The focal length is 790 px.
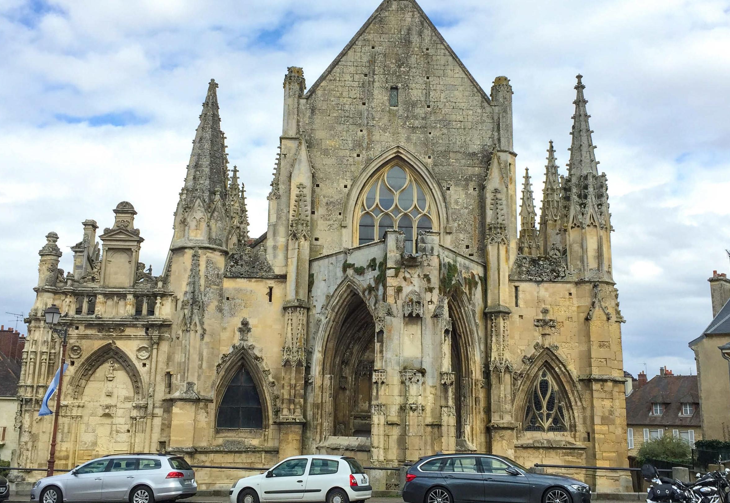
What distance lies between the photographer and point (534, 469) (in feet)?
53.3

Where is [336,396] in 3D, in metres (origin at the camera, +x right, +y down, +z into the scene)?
(-0.81, 4.14, 22.53)

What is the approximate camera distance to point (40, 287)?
76.4ft

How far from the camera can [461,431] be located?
22038 mm

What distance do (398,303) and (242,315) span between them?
5.98m

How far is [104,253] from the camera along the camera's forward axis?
2419 cm

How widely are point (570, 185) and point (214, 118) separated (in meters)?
11.3

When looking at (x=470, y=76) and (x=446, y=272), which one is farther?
(x=470, y=76)

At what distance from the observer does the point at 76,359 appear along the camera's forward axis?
22880 millimetres

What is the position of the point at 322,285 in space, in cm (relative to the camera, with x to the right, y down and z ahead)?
(-122, 99, 2269)

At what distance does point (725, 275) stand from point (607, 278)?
1433 cm

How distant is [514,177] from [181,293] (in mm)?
10851

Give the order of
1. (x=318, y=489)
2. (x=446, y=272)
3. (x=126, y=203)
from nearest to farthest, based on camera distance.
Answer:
(x=318, y=489) < (x=446, y=272) < (x=126, y=203)

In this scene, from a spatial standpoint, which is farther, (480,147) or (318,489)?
(480,147)

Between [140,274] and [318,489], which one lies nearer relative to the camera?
[318,489]

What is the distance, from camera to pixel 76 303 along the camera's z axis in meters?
23.3

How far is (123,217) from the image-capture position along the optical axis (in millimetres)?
24820

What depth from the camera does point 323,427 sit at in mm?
21761

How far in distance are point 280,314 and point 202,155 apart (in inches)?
218

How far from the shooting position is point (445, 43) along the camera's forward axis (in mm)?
25947

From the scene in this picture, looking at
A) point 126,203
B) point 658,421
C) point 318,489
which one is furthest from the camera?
point 658,421

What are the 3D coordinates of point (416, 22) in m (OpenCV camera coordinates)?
(1.73, -7.62, 26.13)

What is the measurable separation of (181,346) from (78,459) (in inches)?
176
